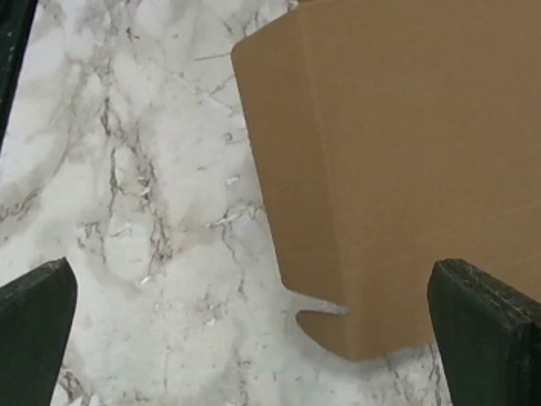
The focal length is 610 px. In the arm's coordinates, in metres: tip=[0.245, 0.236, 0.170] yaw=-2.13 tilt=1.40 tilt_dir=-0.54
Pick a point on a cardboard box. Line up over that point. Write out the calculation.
Cardboard box: at (512, 79)
Where the gripper would land: (295, 400)
Offset right in the image ≈ 0.087 m
Offset up in the image ≈ 0.082 m
Image right, in the arm's axes = (cos(yaw), sin(yaw)) = (cos(-2.13), sin(-2.13)) = (-0.531, -0.848)
Image up, in the arm's axes = (-sin(yaw), cos(yaw)) = (0.848, -0.531)
Move = offset right * image right + offset up * image up = 0.087 * (-0.531, -0.848) + 0.082 * (0.848, -0.531) = (0.023, -0.117) m
New position = tip + move = (0.245, 0.236) + (0.023, -0.117) = (0.268, 0.119) m
Distance to move = sqrt(0.023^2 + (-0.117)^2) = 0.119 m
Lined up before moving (within 0.02 m)? 0.119 >= 0.02, so no
